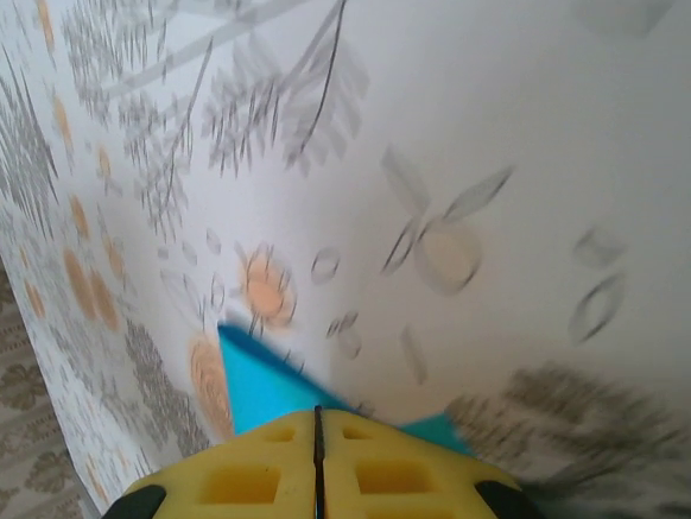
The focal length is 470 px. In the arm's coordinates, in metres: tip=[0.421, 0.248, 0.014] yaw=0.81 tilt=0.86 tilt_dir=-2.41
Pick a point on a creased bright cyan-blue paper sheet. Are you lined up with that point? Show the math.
Creased bright cyan-blue paper sheet: at (267, 390)
Spot straight below the gripper: (332, 422)
Error right in the image ~ -0.022 m
Error up in the image ~ -0.003 m
Image right, in the arm's axes = (cos(yaw), sin(yaw)) = (cos(0.81), sin(0.81)) = (0.689, 0.724)
Image up, in the arm's axes = (-sin(yaw), cos(yaw)) = (-0.724, 0.689)
Move = error right * image right + error up * image up = -0.022 * (0.689, 0.724) + (-0.003) * (-0.724, 0.689) = (-0.013, -0.018) m
Target = tip + move = (0.421, 0.248) + (-0.013, -0.018) = (0.408, 0.230) m
Distance to move = sqrt((-0.013)**2 + (-0.018)**2) = 0.022 m
Lined up (within 0.02 m)? 0.022 >= 0.02, so no
